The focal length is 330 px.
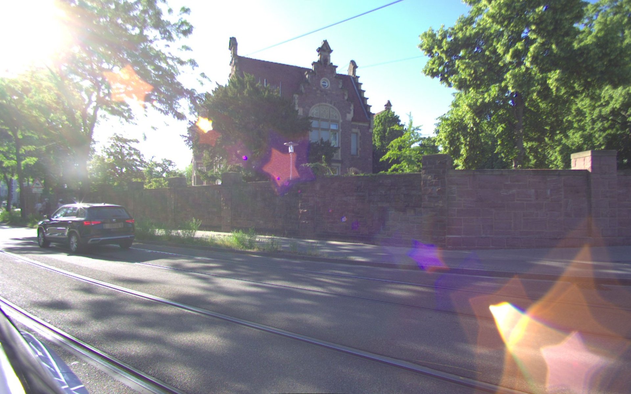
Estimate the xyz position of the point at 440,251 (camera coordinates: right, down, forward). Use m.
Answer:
(3.70, 1.53, 9.32)

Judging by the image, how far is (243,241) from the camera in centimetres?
1069

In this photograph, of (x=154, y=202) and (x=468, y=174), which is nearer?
(x=468, y=174)

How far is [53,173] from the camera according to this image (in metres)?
40.3

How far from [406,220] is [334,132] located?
25.3m

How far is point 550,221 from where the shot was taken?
9.41 meters

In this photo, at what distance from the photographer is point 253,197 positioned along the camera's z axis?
14.5 metres

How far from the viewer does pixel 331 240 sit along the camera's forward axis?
39.0 ft

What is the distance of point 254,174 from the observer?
70.6 feet

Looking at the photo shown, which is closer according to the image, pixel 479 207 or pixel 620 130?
pixel 479 207

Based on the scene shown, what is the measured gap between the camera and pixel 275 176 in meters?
23.4

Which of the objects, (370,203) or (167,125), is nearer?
(370,203)

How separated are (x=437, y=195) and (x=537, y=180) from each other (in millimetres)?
2814

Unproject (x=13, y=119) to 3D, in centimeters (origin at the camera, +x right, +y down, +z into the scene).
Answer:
(-1989, -499, 2195)

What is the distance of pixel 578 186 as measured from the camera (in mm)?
9425

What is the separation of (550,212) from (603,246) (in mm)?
1593

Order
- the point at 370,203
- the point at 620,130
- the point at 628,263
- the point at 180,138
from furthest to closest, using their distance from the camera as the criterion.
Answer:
the point at 620,130 → the point at 180,138 → the point at 370,203 → the point at 628,263

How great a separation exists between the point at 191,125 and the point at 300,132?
6908 millimetres

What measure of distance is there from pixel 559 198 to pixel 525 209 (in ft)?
3.36

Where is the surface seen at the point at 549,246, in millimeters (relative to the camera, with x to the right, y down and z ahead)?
(6752, 1396, 9252)

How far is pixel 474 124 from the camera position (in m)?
15.9

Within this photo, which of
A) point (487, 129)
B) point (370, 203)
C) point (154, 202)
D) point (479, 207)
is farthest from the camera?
point (154, 202)

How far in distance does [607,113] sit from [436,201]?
84.6 feet
